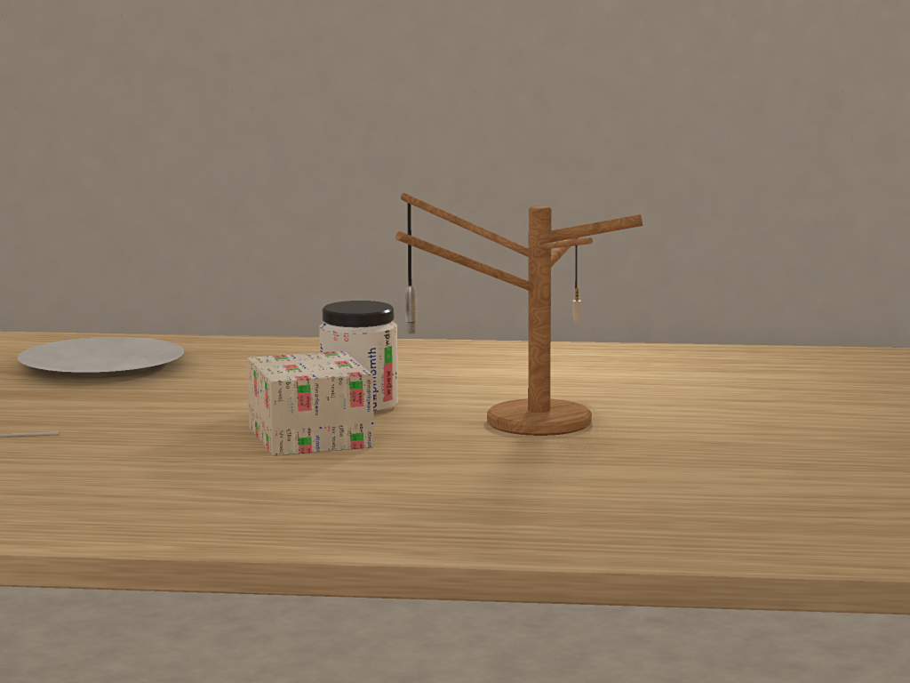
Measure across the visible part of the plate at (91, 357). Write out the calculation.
True size ≈ 18.7 cm
Edges: (17, 357), (178, 357)
Size in the image = 178 - 17 = 161 px
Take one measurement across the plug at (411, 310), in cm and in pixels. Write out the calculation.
True size ≈ 5.1 cm
Edges: (411, 286), (411, 333)
Size in the image = 333 - 286 = 47 px
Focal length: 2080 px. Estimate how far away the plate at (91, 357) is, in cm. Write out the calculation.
Depth = focal length · true size / size in the image = 2080 · 18.7 / 161 = 241.6 cm
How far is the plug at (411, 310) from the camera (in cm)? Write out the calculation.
Depth = focal length · true size / size in the image = 2080 · 5.1 / 47 = 225.7 cm
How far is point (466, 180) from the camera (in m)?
5.74
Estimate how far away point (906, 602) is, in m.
1.67
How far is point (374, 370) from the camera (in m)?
2.19
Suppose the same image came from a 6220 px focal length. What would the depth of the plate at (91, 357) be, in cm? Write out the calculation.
Depth = focal length · true size / size in the image = 6220 · 18.7 / 161 = 722.4 cm
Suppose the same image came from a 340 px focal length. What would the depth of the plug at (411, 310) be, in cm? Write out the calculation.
Depth = focal length · true size / size in the image = 340 · 5.1 / 47 = 36.9 cm
